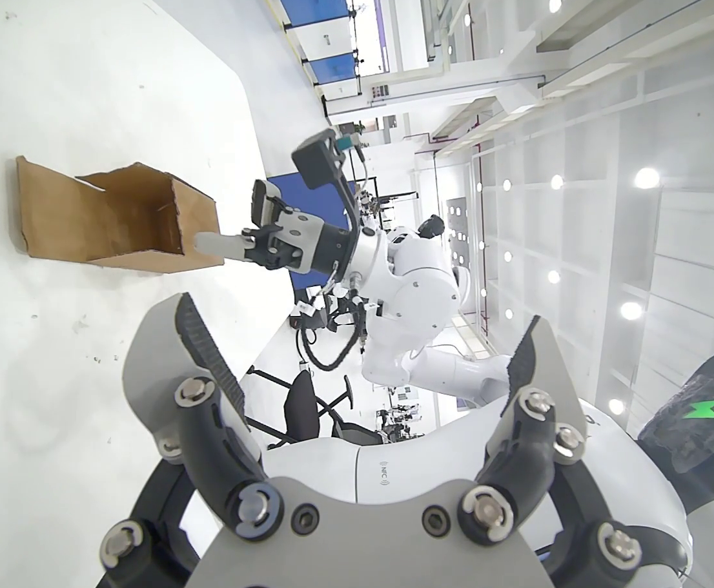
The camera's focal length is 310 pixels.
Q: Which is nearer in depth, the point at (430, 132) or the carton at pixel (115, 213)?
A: Should be the carton at pixel (115, 213).
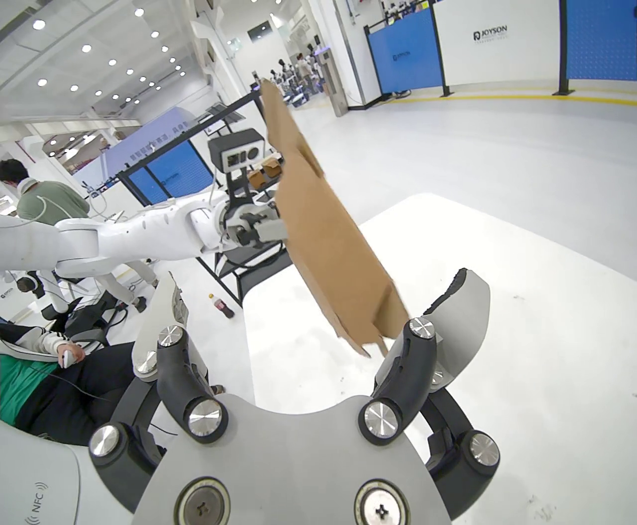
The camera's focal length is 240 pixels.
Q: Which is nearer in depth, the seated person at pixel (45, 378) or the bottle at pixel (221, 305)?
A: Should be the seated person.
